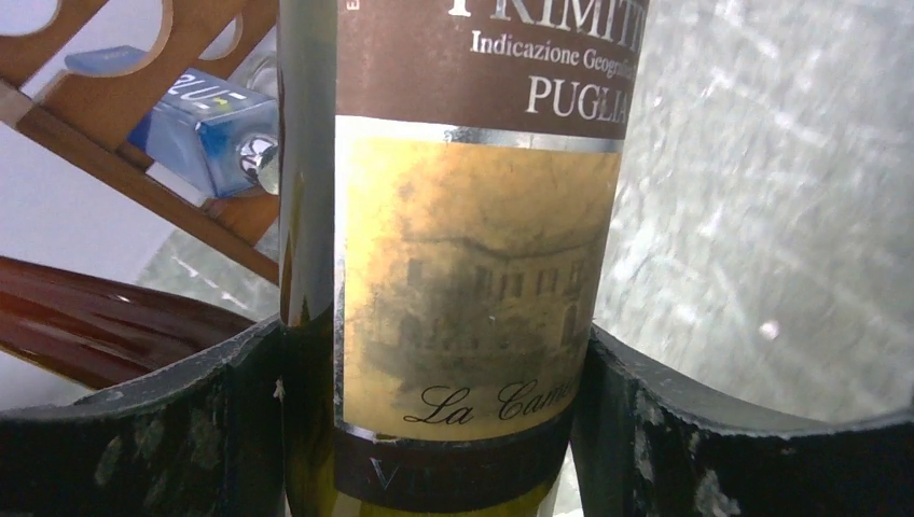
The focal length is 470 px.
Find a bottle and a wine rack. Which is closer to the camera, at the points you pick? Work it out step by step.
Bottle: at (455, 99), depth ≈ 7.1 cm
Wine rack: at (81, 115), depth ≈ 23.8 cm
Comparison: 7.1 < 23.8
Closer to the camera: bottle
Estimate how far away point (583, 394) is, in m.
0.117
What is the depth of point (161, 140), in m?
0.304
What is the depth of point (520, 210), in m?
0.077
